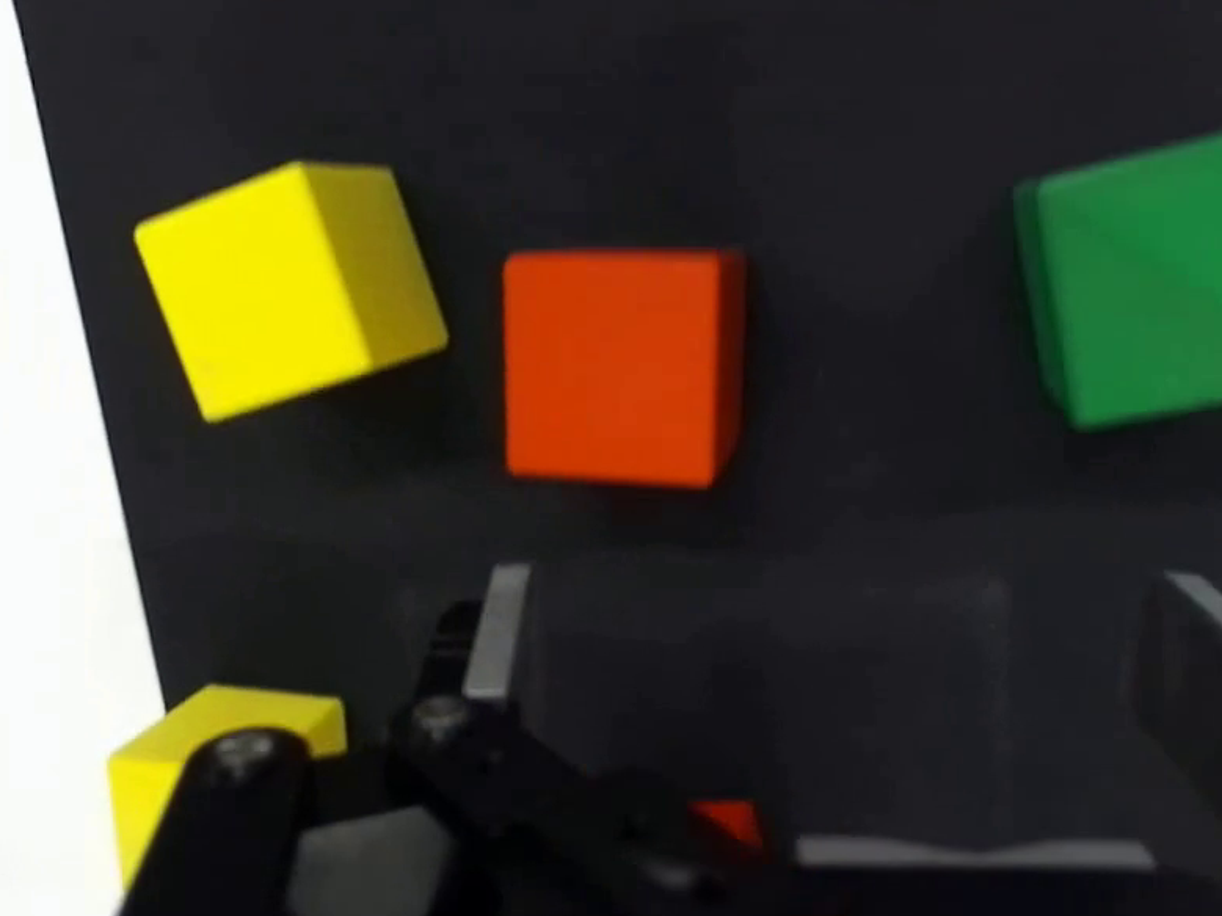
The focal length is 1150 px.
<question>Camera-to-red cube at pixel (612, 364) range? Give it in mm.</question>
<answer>255 mm</answer>
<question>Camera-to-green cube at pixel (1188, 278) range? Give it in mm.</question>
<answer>222 mm</answer>
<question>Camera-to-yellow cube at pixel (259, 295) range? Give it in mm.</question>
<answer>271 mm</answer>
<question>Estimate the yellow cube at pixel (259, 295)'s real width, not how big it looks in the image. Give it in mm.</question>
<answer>66 mm</answer>
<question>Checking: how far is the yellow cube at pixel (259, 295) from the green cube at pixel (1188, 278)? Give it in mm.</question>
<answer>202 mm</answer>
